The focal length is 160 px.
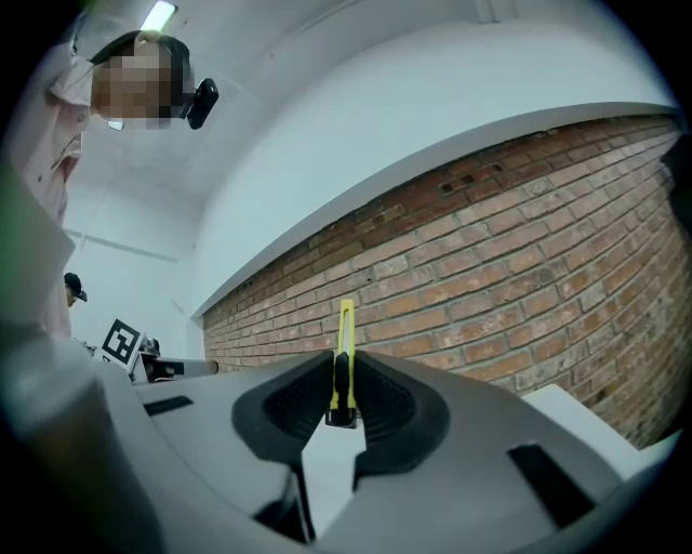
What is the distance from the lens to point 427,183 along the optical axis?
1.516 feet

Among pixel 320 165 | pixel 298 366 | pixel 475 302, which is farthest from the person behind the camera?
pixel 320 165

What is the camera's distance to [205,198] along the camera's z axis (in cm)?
183.2

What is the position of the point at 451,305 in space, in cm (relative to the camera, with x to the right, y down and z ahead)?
(26.8, 8.2, 37.6)

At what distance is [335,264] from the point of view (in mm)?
594

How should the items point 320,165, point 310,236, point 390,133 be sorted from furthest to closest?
point 310,236 > point 320,165 > point 390,133

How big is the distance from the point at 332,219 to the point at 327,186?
0.114 m

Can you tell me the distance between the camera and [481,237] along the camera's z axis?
359 millimetres

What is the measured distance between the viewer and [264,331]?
2.481ft

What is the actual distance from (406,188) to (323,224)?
31.6cm

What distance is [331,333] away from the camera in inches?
21.68

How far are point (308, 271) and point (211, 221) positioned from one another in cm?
152.1

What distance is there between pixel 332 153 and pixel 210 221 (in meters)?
1.655

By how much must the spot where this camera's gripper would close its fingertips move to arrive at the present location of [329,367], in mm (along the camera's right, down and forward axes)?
(-5, 9, -7)

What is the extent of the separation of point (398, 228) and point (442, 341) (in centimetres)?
35.2

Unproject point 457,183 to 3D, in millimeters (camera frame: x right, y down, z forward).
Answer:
(342, -282, 410)

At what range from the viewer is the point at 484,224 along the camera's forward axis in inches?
14.10

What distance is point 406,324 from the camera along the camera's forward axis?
42.8 cm

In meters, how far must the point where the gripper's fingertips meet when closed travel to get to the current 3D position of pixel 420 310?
0.376

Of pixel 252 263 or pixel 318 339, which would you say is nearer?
pixel 318 339

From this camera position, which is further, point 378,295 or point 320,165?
point 320,165

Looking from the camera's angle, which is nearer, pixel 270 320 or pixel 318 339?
pixel 318 339

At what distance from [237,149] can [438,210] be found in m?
2.234

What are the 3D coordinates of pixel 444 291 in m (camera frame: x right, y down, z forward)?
(0.256, 0.046, 0.391)

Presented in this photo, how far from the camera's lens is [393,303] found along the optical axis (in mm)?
458

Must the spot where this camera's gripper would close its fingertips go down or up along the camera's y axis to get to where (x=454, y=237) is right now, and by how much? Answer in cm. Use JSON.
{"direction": "up", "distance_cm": 15.5}

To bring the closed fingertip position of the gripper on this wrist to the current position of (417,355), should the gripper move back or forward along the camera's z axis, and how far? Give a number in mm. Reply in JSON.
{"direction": "forward", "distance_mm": 287}
